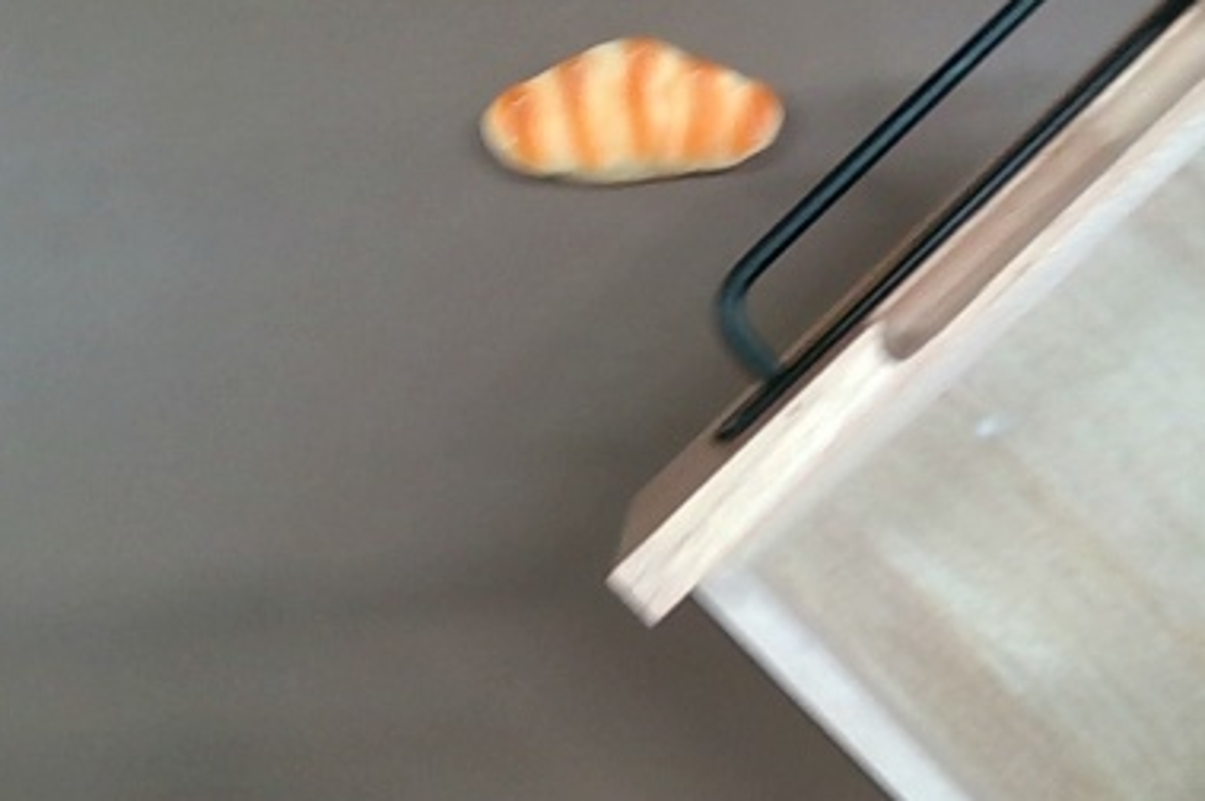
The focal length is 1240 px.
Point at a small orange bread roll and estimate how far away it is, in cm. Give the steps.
Location: (624, 112)
Opposite edges: (488, 111), (780, 111)
Size in the image = 780 - 488 = 292 px
Actual size ≈ 13.3 cm
Distance from the camera = focal length × actual size / size in the image = 1240 × 13.3 / 292 = 56.5 cm
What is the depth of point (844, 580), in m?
0.40
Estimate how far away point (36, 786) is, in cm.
60.1
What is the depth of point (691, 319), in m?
0.59
